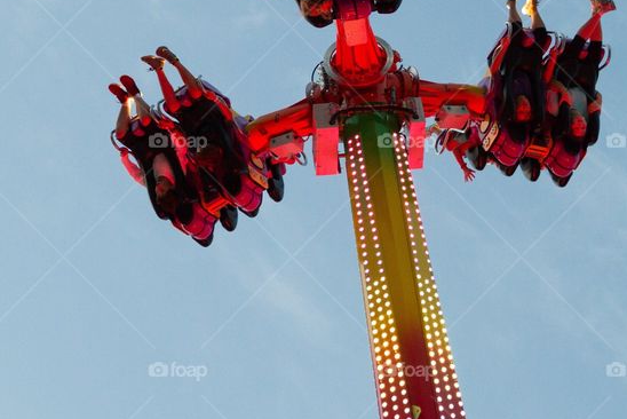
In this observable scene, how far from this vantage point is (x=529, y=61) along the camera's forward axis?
13.7 m

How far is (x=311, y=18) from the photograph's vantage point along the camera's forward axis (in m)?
14.2

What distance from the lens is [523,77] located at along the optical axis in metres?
13.7

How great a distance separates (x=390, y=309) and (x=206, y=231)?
10.5ft

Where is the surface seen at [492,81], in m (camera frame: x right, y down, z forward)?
(2.13, -1.52, 13.95)

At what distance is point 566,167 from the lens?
14.3 m

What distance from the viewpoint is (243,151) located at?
1389 cm

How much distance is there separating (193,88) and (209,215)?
1.58 m

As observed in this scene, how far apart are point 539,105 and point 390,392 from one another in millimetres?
4212

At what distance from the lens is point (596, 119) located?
46.2 feet

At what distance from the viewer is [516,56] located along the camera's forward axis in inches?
537

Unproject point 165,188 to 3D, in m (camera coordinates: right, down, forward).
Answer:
(-1.68, -0.24, 13.55)

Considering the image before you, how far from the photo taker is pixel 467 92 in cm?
1429

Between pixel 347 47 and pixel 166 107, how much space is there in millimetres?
2277

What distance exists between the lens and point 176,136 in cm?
1355

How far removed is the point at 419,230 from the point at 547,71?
8.82 ft

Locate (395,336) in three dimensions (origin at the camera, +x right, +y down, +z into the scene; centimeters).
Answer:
(81, 125, 1177)

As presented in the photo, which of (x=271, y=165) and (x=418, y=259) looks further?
(x=271, y=165)

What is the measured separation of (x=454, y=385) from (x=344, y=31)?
15.4 ft

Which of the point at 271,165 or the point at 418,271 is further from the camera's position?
the point at 271,165
